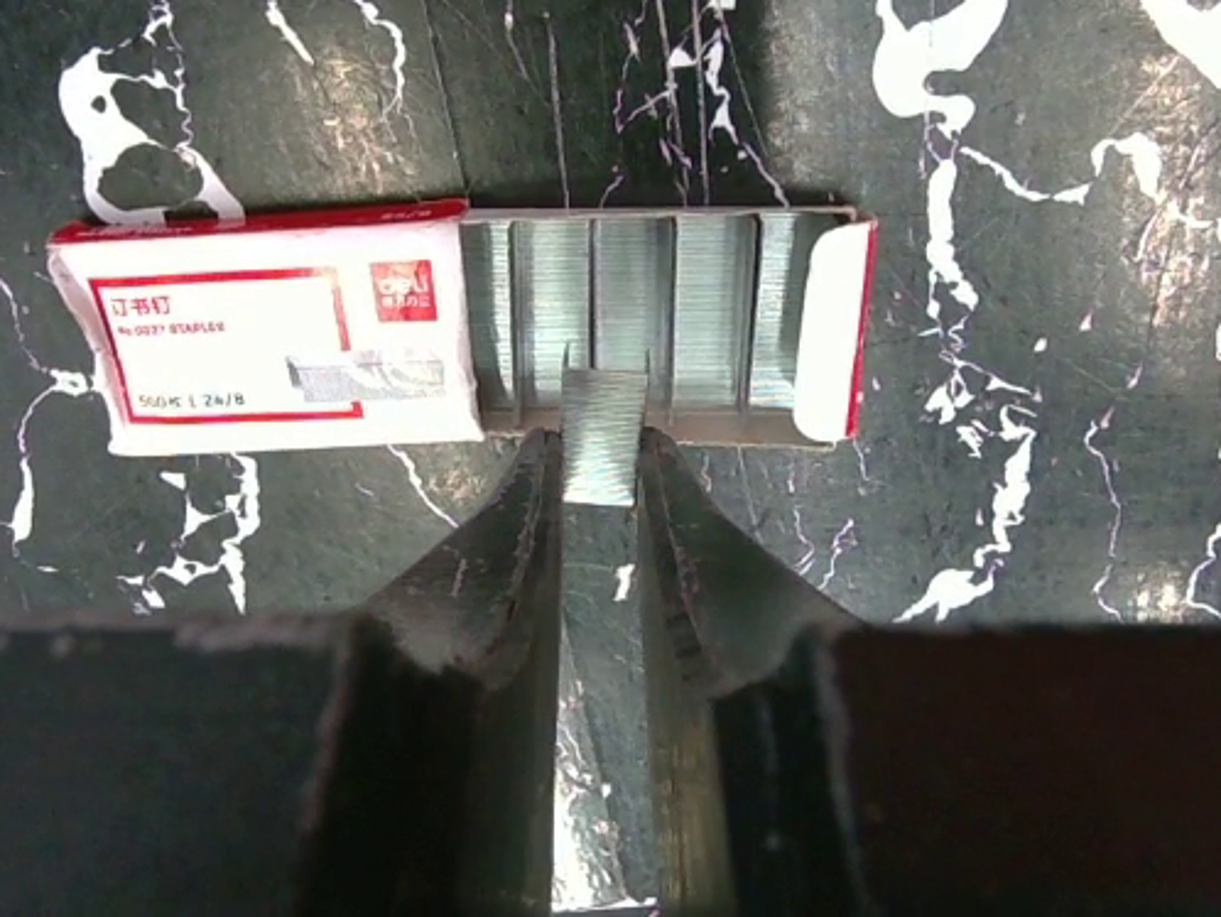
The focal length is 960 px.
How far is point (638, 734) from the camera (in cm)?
20.1
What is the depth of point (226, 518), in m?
0.18
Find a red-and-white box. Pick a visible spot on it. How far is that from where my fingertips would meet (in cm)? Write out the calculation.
Where the fingertips would meet: at (606, 464), depth: about 14.9 cm
Red-and-white box: at (268, 329), depth: about 15.6 cm
Ahead = object depth - fingertip depth = 15.6 - 14.9 = 0.7 cm
Right of the fingertips: about -5.5 cm
Down from the fingertips: about -2.1 cm
Distance = sqrt(ahead^2 + right^2 + down^2) = sqrt(0.7^2 + (-5.5)^2 + (-2.1)^2) = 5.9 cm
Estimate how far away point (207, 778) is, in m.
0.03
